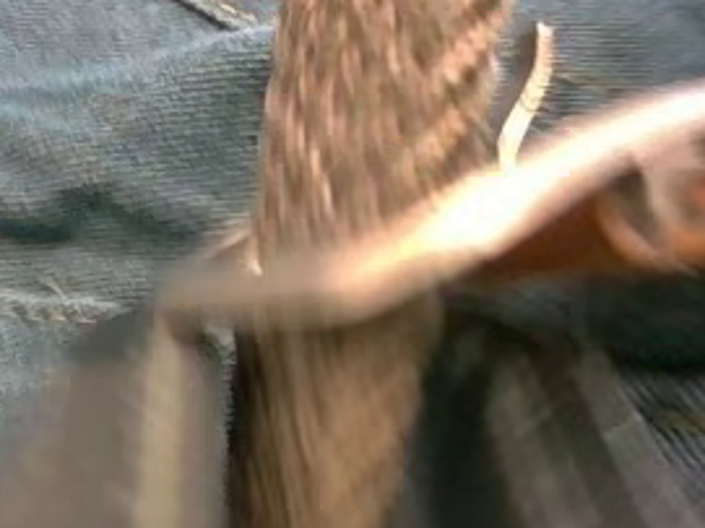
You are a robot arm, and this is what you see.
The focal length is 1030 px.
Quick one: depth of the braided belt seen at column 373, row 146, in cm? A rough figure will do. About 7 centimeters from the camera.
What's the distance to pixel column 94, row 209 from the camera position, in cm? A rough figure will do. Somewhere near 13 centimeters.
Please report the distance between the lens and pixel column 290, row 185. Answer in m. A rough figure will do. Roughly 0.08 meters.
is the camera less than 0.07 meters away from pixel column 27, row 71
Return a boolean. false
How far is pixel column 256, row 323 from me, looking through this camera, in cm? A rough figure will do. Roughly 7 centimeters.
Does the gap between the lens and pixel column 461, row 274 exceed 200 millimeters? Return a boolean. false
